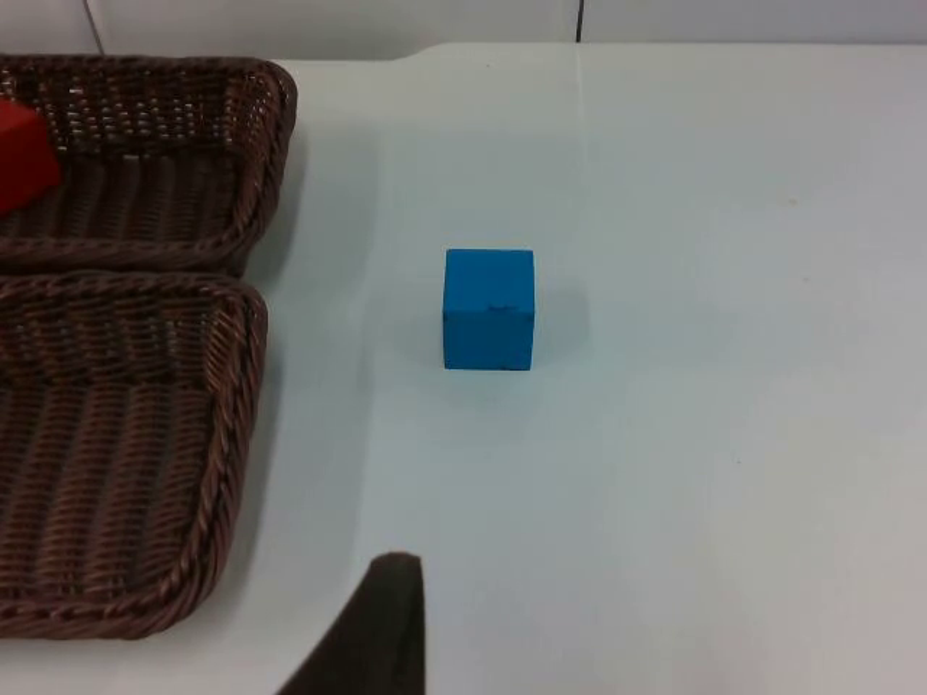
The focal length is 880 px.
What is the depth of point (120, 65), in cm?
57.6
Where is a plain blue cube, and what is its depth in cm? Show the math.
Position in the image: (487, 283)
Endpoints: (488, 251), (488, 368)
Span in the image = 368 - 251 = 117 px
True span: about 6.5 cm
Depth = focal length * true span / span in the image = 880 * 6.5 / 117 = 48.9 cm
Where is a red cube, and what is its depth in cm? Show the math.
Position in the image: (31, 170)
Endpoints: (30, 109), (30, 200)
Span in the image = 200 - 109 = 91 px
True span: about 5.6 cm
Depth = focal length * true span / span in the image = 880 * 5.6 / 91 = 54.2 cm
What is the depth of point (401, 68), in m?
0.70
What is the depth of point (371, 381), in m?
0.49
